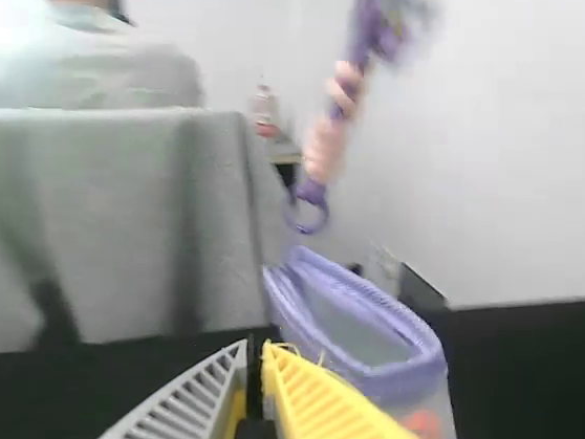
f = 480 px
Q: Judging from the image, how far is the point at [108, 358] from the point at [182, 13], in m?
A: 1.672 m.
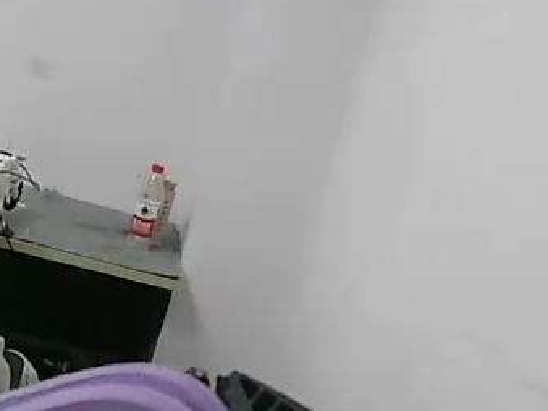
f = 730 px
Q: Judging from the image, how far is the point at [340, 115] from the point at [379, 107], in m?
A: 0.262 m.
